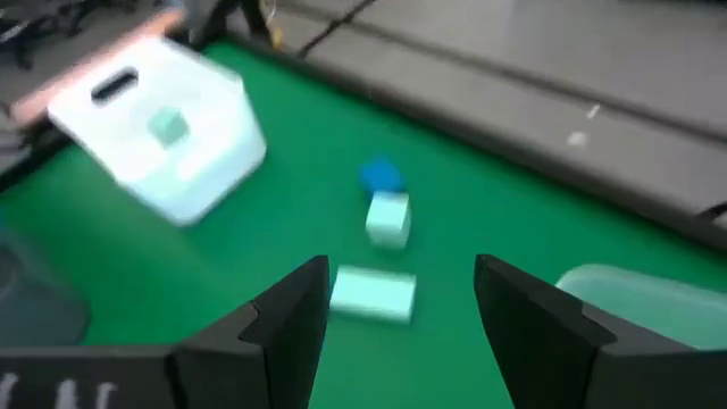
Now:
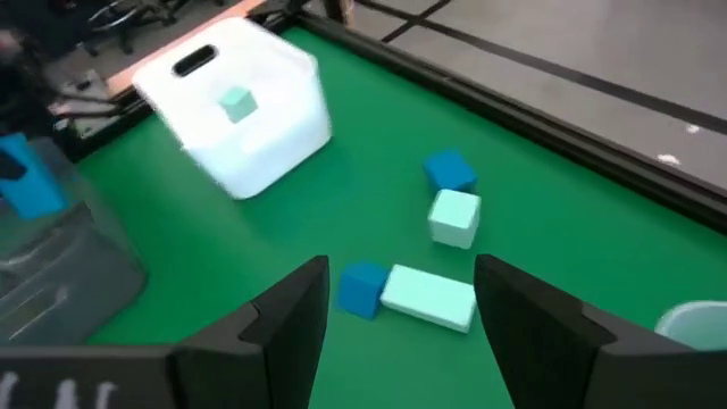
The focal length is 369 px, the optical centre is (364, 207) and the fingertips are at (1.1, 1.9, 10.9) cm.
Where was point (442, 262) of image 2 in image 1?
[382, 262]
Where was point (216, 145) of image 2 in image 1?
[151, 175]
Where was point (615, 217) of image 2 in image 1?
[527, 202]
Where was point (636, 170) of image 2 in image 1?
[540, 162]
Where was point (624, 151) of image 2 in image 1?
[533, 145]
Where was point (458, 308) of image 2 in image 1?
[399, 303]
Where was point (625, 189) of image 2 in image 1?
[534, 177]
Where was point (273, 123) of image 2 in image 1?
[208, 144]
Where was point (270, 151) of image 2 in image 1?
[209, 174]
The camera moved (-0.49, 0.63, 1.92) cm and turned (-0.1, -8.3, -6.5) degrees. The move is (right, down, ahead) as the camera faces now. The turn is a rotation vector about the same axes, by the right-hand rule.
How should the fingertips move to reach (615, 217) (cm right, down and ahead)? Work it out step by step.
Match in image 1: (527, 202)
Lens distortion: small, but the shift is too small to rely on once the turn is undone
Depth by eye ≈ 25.9 cm
Right of the camera ≈ 17.8 cm
Down from the camera ≈ 0.7 cm
Offset = (right, down, depth) - fingertips = (17.8, 0.7, 25.9) - (1.1, 1.9, 10.9) = (16.7, -1.2, 15.0) cm
Is that point where the fingertips would close? no
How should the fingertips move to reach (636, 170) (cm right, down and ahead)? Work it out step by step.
Match in image 1: (540, 162)
Lens distortion: small, but the shift is too small to rely on once the turn is undone
Depth by eye ≈ 26.2 cm
Right of the camera ≈ 19.6 cm
Down from the camera ≈ -2.6 cm
Offset = (right, down, depth) - fingertips = (19.6, -2.6, 26.2) - (1.1, 1.9, 10.9) = (18.5, -4.5, 15.3) cm
Is that point where the fingertips would close? no
